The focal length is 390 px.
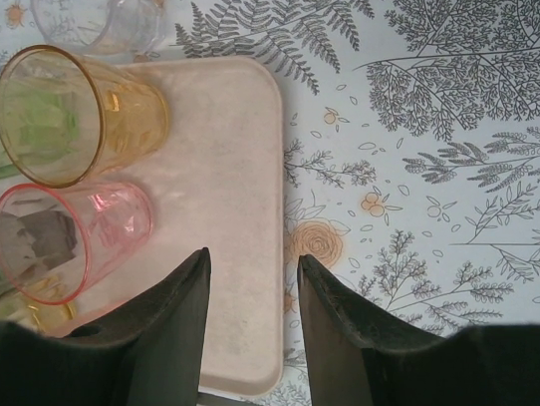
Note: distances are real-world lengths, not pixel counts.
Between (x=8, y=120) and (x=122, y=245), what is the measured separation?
0.108 m

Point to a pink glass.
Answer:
(77, 237)

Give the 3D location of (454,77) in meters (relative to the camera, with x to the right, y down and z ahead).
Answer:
(0.115, -0.078, 0.247)

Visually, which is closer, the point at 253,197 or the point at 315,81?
the point at 315,81

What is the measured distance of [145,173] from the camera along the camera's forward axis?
32.1 centimetres

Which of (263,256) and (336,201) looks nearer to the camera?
(336,201)

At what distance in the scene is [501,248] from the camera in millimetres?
257

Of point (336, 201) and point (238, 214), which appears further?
point (238, 214)

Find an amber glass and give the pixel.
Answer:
(87,113)

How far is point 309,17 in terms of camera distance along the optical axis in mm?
264

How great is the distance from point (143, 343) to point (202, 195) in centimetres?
25.0

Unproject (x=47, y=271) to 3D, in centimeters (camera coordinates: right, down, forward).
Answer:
(-16.9, 5.2, 29.0)

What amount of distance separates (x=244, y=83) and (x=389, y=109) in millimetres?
102

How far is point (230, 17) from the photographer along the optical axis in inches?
11.01

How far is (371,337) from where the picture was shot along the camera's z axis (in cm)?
7.1

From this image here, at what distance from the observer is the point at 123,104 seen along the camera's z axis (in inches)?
9.37

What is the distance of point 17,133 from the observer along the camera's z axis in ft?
0.808

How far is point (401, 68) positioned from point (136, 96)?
0.567ft

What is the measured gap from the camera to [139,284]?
345 mm
